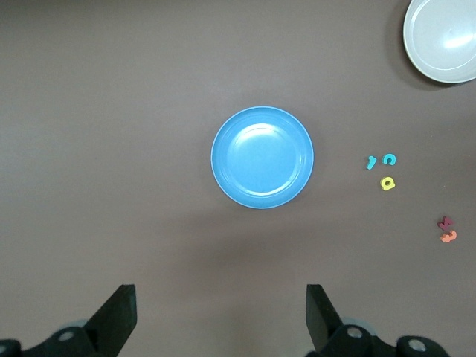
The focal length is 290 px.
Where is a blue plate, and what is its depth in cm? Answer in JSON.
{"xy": [262, 156], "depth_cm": 57.1}
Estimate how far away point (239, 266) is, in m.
0.611
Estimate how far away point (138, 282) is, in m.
0.619
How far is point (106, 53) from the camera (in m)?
0.554
